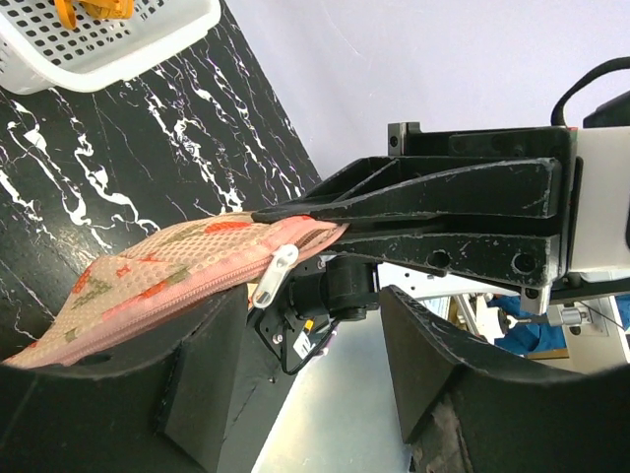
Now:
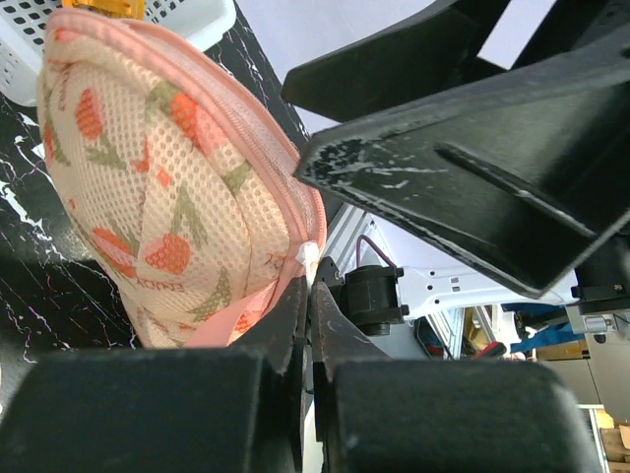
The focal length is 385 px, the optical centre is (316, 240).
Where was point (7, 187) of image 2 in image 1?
[1, 170]
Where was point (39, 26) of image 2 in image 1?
[32, 19]
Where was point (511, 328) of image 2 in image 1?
[494, 322]
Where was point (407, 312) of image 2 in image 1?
hidden
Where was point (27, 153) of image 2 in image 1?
[19, 138]
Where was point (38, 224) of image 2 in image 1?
[30, 205]
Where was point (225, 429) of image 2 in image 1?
on the gripper
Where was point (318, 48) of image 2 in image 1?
[304, 46]
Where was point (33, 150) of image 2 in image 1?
[25, 135]
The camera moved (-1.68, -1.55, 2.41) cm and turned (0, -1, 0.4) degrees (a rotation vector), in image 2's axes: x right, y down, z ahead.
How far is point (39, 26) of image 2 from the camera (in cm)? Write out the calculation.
Same point in image 1: (32, 19)
Lens distortion: small
Without the rotation = (32, 19) rotated by (0, 1, -0.4) degrees = (41, 24)
Disparity in x = 41 - 39 = 2 px, too small to triangulate
Depth ≈ 34.3 cm
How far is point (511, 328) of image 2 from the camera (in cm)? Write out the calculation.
Same point in image 1: (494, 322)
Lens distortion: small
Without the rotation = (494, 322) rotated by (0, 1, -0.4) degrees = (503, 321)
Disparity in x = 503 - 511 = -8 px, too small to triangulate
Depth ≈ 134.8 cm
